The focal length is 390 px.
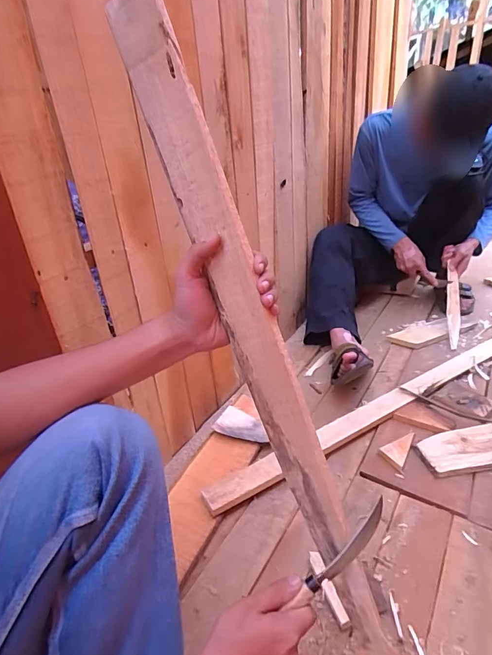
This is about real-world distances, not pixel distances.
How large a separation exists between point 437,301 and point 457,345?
305 millimetres

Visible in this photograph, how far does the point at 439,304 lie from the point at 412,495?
838 millimetres

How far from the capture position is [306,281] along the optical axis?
1270 millimetres

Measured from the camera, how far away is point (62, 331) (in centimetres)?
57.9

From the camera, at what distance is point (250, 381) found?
0.429 m

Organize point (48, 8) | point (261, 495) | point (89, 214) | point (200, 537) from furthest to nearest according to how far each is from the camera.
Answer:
point (261, 495)
point (200, 537)
point (89, 214)
point (48, 8)

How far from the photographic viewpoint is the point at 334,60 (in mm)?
1177

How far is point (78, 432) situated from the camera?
373 millimetres

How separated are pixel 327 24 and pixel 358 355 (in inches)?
37.67

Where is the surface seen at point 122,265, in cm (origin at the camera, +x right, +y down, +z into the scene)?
(-21.1, -10.8, 64.8)

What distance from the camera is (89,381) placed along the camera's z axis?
393 millimetres

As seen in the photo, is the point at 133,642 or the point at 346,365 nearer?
the point at 133,642

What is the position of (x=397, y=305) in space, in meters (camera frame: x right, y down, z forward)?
(0.551, -0.084, 1.420)

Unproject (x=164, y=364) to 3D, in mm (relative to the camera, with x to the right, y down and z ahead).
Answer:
(-90, 40, 423)

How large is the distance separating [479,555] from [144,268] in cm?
74.0

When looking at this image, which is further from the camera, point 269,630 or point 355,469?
point 355,469

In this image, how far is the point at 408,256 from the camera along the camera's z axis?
1.281 metres

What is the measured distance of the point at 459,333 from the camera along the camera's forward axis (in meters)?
1.172

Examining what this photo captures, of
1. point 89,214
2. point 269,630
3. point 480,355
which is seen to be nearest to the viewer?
point 269,630

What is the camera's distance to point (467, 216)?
1.265 metres

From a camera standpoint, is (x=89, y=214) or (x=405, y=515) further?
(x=405, y=515)

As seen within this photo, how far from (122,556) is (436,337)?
1.086 meters

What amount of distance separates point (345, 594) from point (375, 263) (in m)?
1.110
